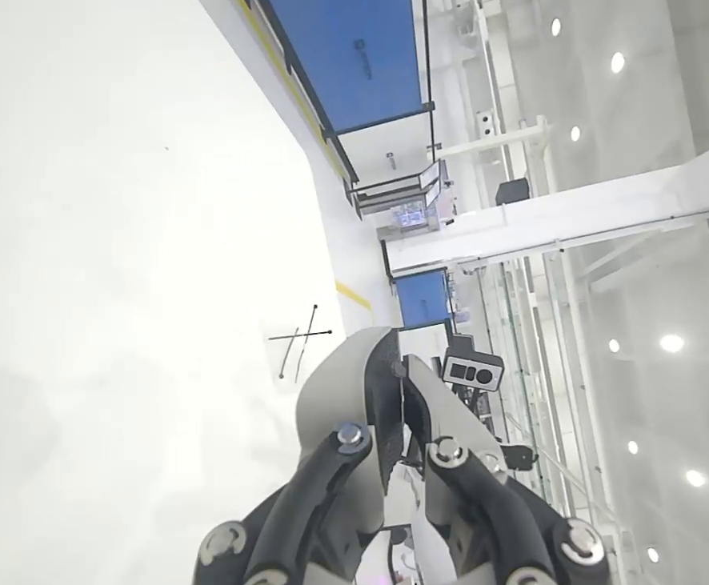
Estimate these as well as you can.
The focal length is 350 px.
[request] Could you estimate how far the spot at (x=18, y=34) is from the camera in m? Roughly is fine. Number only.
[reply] 0.2
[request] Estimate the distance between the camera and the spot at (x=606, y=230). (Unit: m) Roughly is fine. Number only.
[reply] 2.7
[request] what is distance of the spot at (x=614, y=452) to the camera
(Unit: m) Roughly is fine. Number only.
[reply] 3.5
